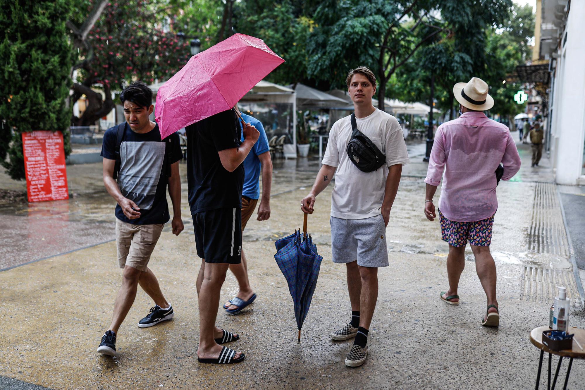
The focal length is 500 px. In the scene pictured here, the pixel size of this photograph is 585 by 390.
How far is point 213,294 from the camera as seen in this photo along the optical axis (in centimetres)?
321

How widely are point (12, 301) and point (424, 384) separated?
350 centimetres

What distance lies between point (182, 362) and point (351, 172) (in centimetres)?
169

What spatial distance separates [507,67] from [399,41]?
44.6 feet

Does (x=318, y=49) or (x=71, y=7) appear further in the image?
(x=318, y=49)

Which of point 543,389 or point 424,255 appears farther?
point 424,255

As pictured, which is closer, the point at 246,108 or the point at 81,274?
the point at 81,274

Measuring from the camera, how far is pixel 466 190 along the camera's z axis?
3.90 metres

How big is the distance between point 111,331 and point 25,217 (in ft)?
18.7

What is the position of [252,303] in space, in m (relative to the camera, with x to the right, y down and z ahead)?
(-0.35, 0.94, 4.33)

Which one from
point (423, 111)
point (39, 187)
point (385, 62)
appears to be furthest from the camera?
point (423, 111)

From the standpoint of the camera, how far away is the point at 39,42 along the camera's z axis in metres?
9.11

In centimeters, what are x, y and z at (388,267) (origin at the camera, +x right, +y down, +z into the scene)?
(104, 79, 541)

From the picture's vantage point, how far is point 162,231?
7.23 meters

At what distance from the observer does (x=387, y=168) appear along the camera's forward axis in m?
3.42

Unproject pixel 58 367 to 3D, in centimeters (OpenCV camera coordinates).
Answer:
(-150, 111, 321)

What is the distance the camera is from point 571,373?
123 inches

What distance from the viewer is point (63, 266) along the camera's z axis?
5367 mm

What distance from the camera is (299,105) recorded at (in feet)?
68.2

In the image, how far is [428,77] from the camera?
18.4 m

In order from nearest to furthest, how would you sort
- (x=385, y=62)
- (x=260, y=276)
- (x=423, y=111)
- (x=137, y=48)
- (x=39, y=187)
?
(x=260, y=276) < (x=39, y=187) < (x=137, y=48) < (x=385, y=62) < (x=423, y=111)

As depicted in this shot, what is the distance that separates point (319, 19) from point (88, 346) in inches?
546

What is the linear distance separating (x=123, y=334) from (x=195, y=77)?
6.60ft
